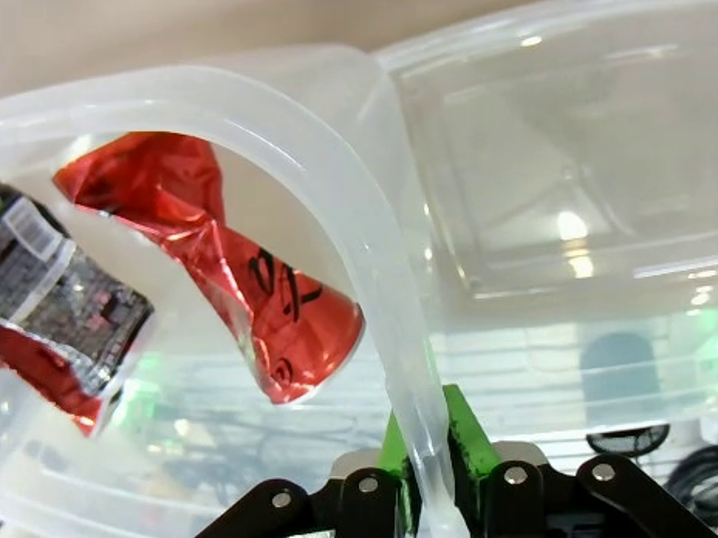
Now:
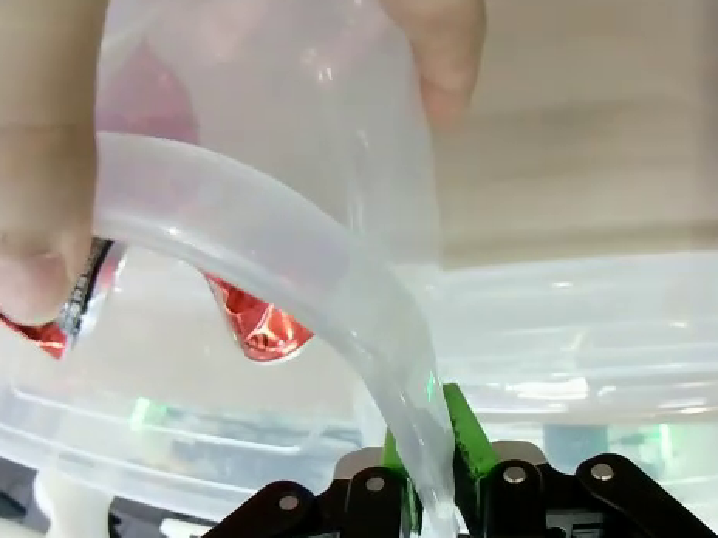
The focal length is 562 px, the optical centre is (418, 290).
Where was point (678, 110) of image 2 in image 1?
out of view
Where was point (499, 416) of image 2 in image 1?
[518, 304]
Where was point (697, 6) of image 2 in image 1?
out of view
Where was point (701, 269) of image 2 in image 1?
out of view
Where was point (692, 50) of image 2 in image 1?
out of view
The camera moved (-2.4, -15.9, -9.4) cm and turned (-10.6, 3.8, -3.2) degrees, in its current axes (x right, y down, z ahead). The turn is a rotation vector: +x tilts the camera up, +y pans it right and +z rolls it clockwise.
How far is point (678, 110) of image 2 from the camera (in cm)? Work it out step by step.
In image 1: out of view, so can't triangulate
Depth ≈ 24.8 cm
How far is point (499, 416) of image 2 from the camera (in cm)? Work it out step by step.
In image 1: (518, 304)
Lens distortion: small
Without the rotation = (518, 304) rotated by (10.6, -3.8, 3.2) degrees = (483, 204)
Parallax in y = 204 − 416 = -212 px
Pixels from centre = 204 − 290 = -86 px
Depth = (focal length × move down − pixels from centre × move ahead) / parallax = (562 × (-15.9) − (-86) × (-9.4)) / (-212) = (-8935.8 − 808.4) / (-212) = -9744.2 / (-212) = 46.0 cm
